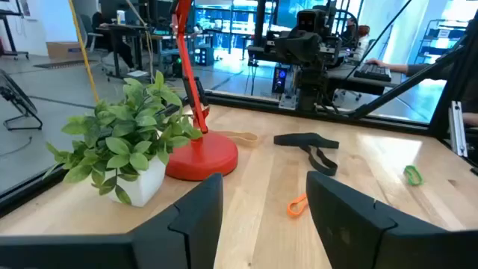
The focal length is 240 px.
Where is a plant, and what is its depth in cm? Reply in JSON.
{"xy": [123, 142], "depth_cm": 25.6}
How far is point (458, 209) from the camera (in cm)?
37.6
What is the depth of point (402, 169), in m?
0.483
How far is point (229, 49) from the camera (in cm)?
478.4
